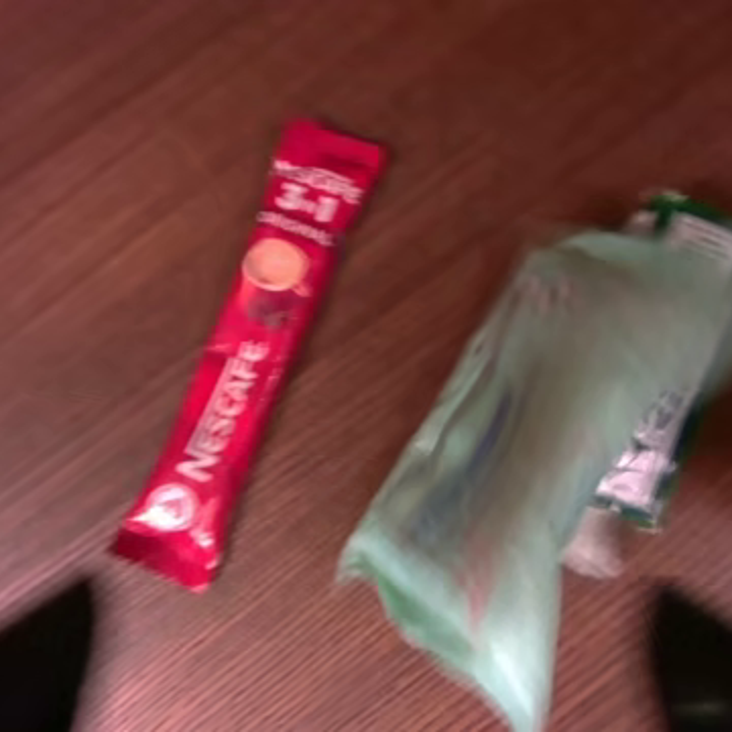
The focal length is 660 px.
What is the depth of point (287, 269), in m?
0.214
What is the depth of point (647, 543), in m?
0.209
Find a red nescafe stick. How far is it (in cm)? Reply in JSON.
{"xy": [253, 356], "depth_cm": 21.4}
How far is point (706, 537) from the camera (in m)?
0.207
